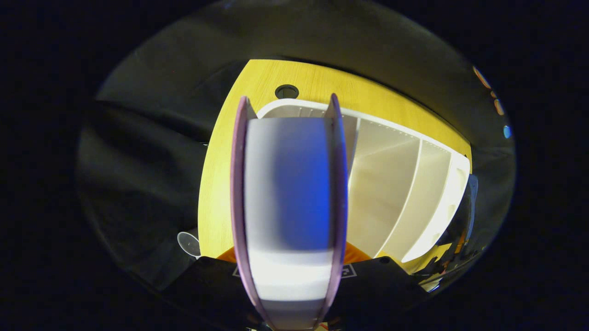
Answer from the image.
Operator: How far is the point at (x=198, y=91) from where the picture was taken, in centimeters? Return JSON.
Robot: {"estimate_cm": 28.7}
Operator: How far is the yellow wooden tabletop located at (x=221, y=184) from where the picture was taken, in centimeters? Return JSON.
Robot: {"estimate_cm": 26.5}
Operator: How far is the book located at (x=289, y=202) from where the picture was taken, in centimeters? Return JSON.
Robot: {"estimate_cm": 7.2}
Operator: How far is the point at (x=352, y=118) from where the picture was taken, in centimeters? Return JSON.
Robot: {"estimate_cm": 11.9}
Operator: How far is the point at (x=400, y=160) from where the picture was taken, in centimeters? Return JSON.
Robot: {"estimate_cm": 15.1}
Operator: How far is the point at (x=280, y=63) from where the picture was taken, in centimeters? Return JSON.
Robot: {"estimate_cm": 30.1}
